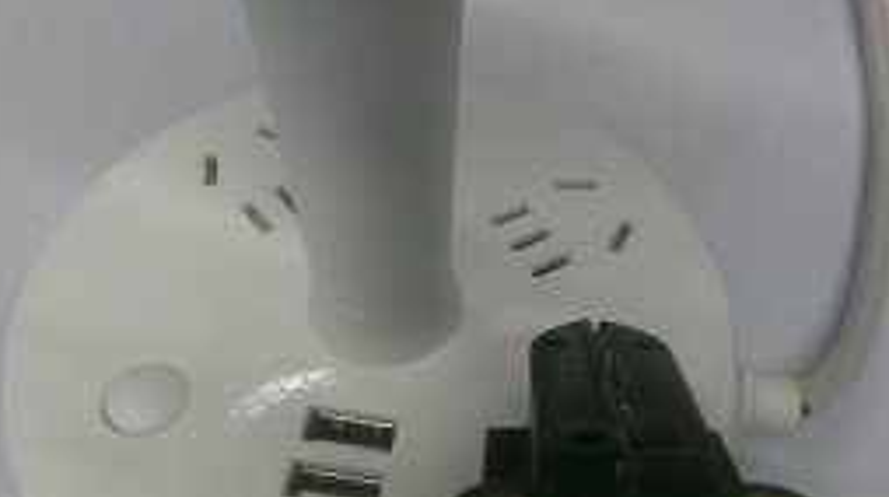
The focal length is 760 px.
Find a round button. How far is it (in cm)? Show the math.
Position in the image: (145, 400)
Endpoints: (103, 397), (187, 397)
Size in pixels = 187 - 103 = 84 px
Real size ~ 1.2 cm
Depth = focal length * real size / size in pixels = 760 * 1.2 / 84 = 10.9 cm
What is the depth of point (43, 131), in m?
0.17
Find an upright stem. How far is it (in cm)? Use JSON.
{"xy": [355, 145], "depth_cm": 8.3}
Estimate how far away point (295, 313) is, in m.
0.12
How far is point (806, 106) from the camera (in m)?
0.21
